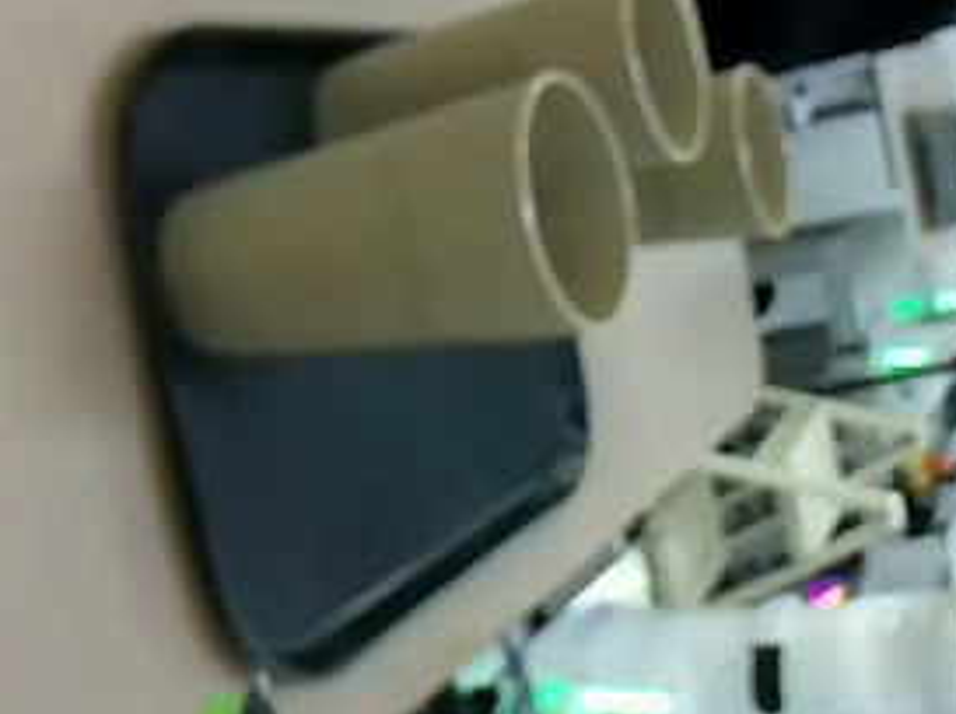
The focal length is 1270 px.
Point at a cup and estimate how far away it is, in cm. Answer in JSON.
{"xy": [470, 222], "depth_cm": 38.8}
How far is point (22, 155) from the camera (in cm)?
40.8
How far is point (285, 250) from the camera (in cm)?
42.6
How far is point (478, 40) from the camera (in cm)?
52.6
